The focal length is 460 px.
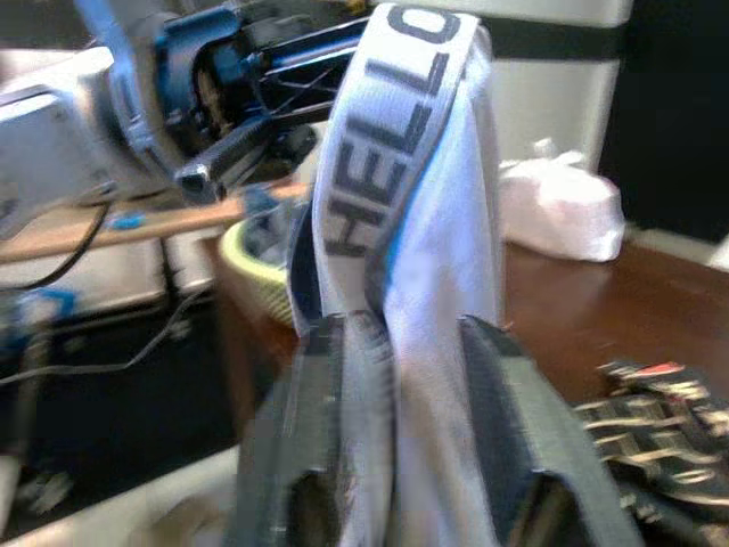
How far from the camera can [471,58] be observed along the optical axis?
122 millimetres

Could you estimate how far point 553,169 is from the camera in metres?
0.77

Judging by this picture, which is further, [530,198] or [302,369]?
[530,198]

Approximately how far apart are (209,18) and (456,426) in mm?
153

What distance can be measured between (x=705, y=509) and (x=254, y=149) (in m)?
0.35

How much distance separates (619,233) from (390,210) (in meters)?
0.80

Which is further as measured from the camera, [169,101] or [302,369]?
[169,101]

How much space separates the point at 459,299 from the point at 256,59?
0.11 m

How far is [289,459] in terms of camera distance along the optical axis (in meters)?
0.07

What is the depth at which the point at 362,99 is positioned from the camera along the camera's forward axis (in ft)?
0.39

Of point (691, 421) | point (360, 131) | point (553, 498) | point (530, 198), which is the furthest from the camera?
point (530, 198)

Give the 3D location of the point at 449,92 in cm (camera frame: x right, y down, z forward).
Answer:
(2.1, -4.3, 11.8)

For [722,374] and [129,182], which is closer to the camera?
[129,182]

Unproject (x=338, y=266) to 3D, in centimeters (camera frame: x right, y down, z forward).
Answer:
(-0.8, 0.1, 13.0)

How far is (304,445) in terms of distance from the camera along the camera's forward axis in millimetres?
68

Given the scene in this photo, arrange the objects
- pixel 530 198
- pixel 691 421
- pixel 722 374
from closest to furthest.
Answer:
pixel 691 421 → pixel 722 374 → pixel 530 198

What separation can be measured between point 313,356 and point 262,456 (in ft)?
0.07

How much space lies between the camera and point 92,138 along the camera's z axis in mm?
179

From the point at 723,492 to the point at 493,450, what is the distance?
32.7 cm

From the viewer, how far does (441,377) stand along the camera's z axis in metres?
0.12

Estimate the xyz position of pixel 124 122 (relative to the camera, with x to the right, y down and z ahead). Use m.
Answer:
(-0.089, -0.051, 0.168)

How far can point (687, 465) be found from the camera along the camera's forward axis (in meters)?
0.32

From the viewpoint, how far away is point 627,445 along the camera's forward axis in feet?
1.09
